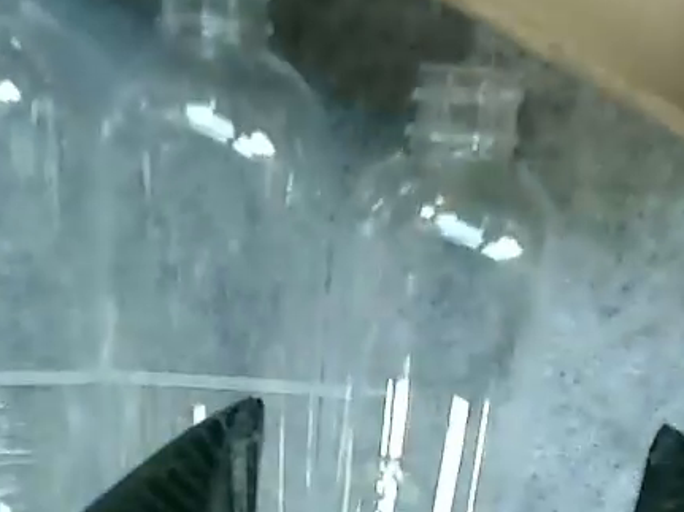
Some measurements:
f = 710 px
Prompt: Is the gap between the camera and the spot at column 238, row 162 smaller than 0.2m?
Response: Yes

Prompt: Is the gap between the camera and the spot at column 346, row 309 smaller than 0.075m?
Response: No

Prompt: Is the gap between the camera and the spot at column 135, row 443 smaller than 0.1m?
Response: No

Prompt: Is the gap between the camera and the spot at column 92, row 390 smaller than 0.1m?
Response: No

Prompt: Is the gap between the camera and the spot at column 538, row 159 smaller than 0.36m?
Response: Yes

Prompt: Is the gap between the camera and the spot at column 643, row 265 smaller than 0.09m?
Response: No

